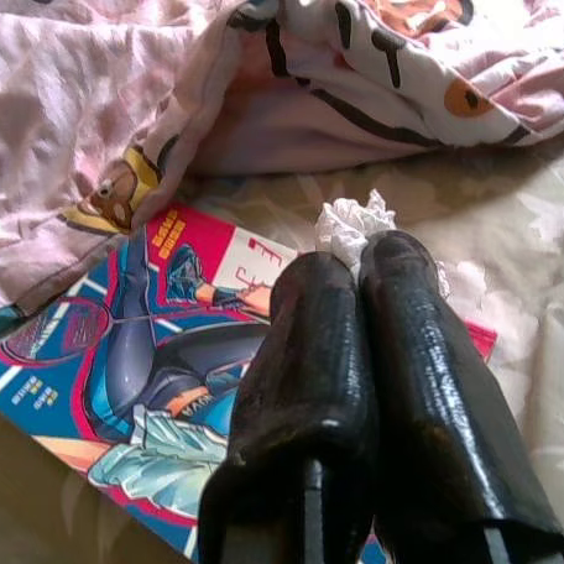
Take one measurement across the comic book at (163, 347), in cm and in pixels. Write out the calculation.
Actual size ≈ 14.5 cm
Edges: (71, 466), (251, 234)
Size in the image = √((251 - 71)² + (466 - 234)²) = 294 px
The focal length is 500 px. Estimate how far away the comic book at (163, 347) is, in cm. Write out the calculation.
Depth = focal length × actual size / size in the image = 500 × 14.5 / 294 = 24.7 cm
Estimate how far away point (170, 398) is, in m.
0.22
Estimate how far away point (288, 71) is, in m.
0.31
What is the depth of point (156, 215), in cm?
30.0
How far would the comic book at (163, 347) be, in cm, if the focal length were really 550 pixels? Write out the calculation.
Depth = focal length × actual size / size in the image = 550 × 14.5 / 294 = 27.1 cm
